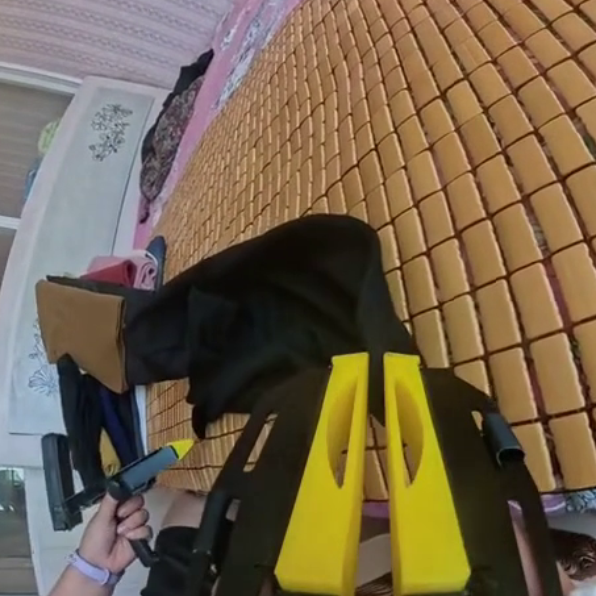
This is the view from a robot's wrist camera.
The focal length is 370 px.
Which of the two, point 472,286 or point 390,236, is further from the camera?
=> point 390,236
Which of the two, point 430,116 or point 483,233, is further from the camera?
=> point 430,116
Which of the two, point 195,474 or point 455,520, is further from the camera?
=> point 195,474
